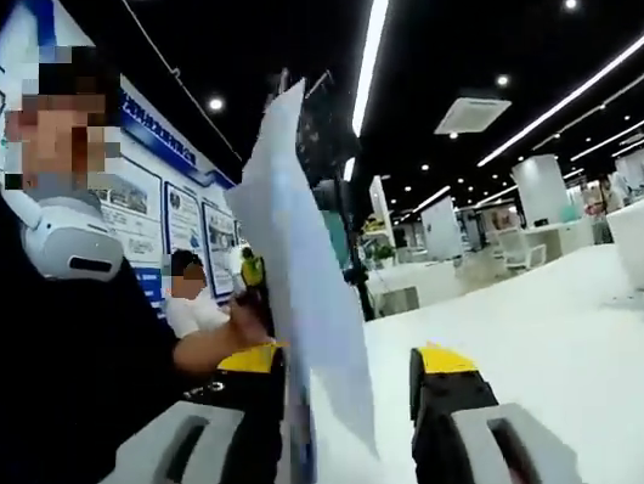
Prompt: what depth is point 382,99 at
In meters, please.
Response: 2.833

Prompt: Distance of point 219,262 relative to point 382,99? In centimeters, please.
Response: 286.1

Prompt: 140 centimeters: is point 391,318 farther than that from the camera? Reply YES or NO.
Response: NO.

